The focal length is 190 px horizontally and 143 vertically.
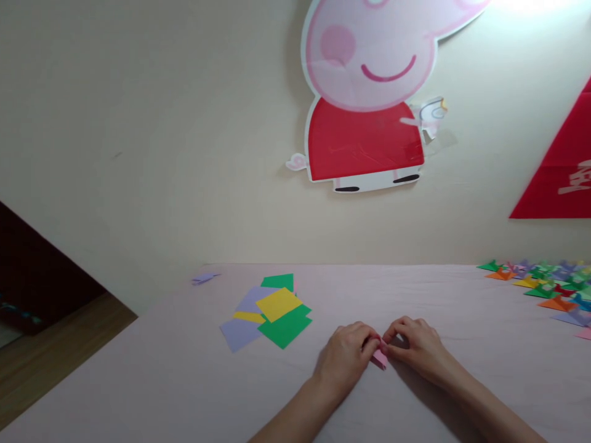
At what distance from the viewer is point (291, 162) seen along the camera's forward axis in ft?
1.401

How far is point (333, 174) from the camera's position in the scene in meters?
0.419

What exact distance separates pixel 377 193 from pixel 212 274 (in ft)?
1.881

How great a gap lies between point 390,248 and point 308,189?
1.037 ft

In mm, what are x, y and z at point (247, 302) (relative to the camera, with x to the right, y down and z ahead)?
(-113, 265, 496)

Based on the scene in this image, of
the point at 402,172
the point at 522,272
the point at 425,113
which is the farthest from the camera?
the point at 522,272

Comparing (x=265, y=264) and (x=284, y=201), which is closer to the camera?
(x=284, y=201)

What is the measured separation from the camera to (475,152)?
338mm

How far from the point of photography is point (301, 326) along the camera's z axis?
40.2 centimetres

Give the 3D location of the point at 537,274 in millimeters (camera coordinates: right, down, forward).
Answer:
(628, 183, 406)

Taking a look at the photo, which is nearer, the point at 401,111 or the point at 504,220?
the point at 401,111

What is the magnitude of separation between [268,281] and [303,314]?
0.175 meters

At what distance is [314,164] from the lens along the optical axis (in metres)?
0.420

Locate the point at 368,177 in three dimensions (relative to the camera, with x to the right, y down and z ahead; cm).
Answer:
(16.1, -13.0, 40.6)

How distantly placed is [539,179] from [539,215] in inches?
5.06

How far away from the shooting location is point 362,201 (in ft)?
1.461

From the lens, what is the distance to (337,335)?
1.036 ft

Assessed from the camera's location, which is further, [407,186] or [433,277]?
[433,277]

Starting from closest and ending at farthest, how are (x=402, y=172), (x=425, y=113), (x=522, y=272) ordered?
(x=425, y=113) → (x=402, y=172) → (x=522, y=272)

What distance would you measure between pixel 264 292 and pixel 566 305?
68.7cm

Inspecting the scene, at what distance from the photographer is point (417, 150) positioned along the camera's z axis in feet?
1.149

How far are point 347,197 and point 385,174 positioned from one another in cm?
10.7

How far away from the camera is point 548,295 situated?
35.6 cm
